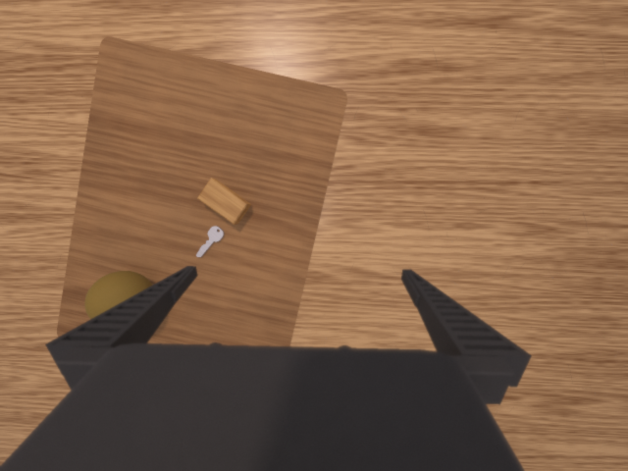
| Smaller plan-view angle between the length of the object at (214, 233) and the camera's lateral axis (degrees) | 49° |
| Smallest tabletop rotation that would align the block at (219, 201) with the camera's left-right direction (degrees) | 36° |
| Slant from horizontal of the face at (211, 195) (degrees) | 0° |
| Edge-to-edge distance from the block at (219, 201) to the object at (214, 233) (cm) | 1.7 cm |
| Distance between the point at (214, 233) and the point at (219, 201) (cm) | 4.4 cm |
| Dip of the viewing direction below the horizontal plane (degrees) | 85° |
